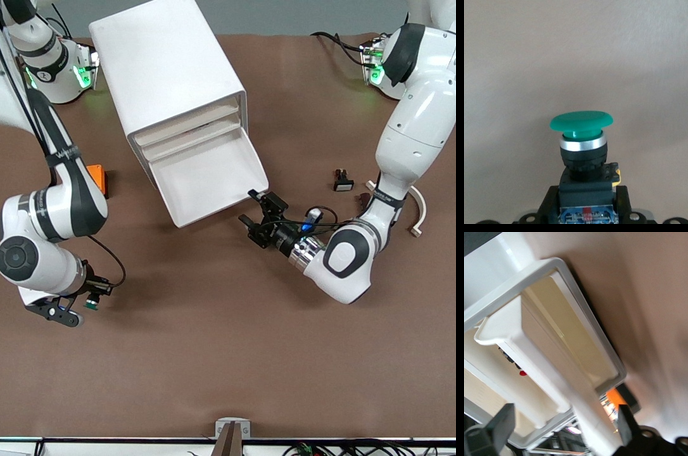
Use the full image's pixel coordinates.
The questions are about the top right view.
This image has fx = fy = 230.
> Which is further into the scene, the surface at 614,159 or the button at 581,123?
the surface at 614,159
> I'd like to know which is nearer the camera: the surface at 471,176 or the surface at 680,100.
the surface at 680,100
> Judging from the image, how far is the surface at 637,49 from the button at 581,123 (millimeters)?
114 mm
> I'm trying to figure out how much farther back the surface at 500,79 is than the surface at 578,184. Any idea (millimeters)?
99 mm
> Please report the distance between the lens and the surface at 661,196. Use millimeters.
248 mm
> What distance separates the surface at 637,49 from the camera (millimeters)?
216 mm
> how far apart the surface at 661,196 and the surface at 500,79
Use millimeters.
210 mm
